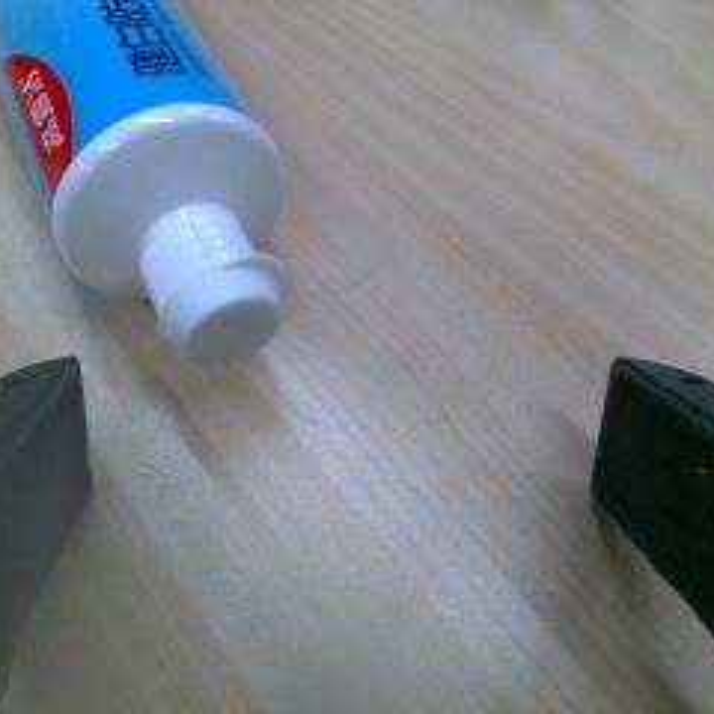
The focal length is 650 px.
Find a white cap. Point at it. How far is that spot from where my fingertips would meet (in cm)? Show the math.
Where the fingertips would meet: pixel (335, 394), depth ≈ 11.2 cm
White cap: pixel (212, 281), depth ≈ 9.4 cm
Forward = object depth - fingertip depth = 9.4 - 11.2 = -1.8 cm
Right of the fingertips ≈ -1.9 cm
Down from the fingertips ≈ -1.7 cm
Straight-line distance = √(forward² + right² + down²) = √((-1.8)² + (-1.9)² + (-1.7)²) = 3.1 cm
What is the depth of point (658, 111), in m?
0.146
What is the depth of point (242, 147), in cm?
9.9
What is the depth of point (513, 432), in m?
0.114
